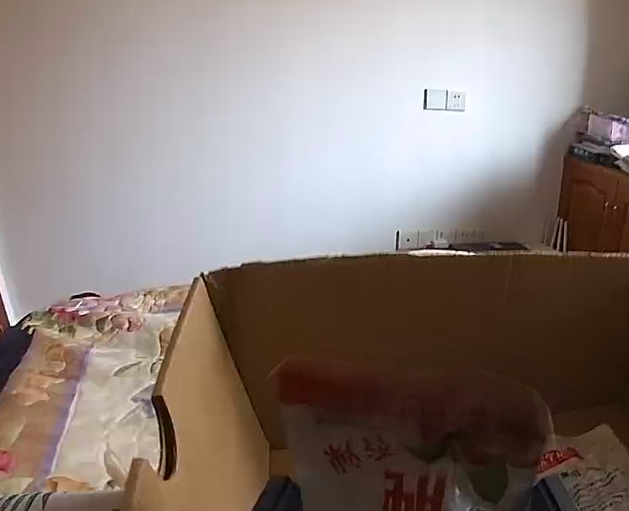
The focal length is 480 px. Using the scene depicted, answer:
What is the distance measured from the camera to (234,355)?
263 mm

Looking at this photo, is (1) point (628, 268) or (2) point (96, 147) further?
(2) point (96, 147)

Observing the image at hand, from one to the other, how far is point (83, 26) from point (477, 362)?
1.89 m

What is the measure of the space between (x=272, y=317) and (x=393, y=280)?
0.222 feet

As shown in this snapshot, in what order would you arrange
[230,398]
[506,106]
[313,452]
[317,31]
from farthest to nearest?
[506,106] > [317,31] > [230,398] > [313,452]

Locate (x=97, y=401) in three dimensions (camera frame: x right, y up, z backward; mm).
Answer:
(-381, -222, -737)

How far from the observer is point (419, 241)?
2006 millimetres

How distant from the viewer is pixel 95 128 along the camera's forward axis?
1695 millimetres

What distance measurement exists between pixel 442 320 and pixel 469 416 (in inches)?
6.53

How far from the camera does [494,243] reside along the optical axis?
2018 mm

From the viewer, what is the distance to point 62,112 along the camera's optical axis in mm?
1648

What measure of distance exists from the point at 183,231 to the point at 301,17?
0.93 m

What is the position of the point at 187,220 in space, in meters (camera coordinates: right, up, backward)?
(-0.505, 0.152, -1.873)

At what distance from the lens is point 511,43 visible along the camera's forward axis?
172.9 cm

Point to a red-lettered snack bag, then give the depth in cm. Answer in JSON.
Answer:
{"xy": [405, 469], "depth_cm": 10.2}

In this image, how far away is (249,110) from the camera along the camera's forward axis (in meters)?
1.75

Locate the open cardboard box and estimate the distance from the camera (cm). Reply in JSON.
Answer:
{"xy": [577, 305], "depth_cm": 26.4}

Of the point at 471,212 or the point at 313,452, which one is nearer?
the point at 313,452

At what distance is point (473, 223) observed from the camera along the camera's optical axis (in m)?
2.00
